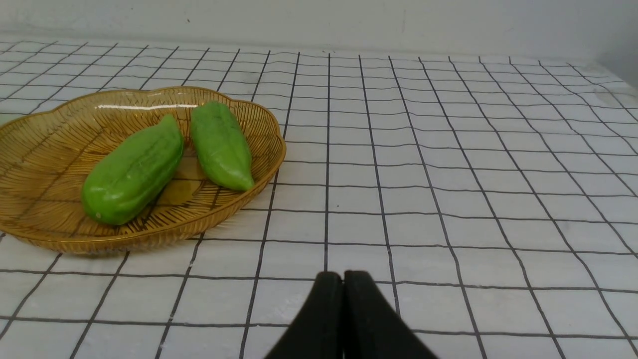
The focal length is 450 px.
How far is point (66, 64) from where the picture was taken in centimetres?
64.1

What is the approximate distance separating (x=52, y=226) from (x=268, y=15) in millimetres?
488

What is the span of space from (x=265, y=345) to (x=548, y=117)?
461mm

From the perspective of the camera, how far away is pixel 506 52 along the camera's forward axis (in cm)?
74.2

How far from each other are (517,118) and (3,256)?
0.534 m

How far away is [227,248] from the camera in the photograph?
0.341 m

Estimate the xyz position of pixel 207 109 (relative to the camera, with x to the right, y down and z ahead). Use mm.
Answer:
(-115, -74, 428)

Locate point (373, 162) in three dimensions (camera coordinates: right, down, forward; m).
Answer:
(0.045, -0.025, 0.453)

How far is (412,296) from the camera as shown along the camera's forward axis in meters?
0.311

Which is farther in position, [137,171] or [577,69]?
[577,69]

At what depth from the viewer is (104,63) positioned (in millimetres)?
648

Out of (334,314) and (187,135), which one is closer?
(334,314)

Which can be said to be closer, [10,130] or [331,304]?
[331,304]

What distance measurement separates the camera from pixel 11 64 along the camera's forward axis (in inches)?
24.83

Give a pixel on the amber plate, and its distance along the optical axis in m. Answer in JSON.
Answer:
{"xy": [50, 144], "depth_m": 0.424}

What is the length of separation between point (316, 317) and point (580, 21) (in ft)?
2.593

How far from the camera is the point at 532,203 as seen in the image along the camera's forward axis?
410mm

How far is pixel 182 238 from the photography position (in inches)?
12.48
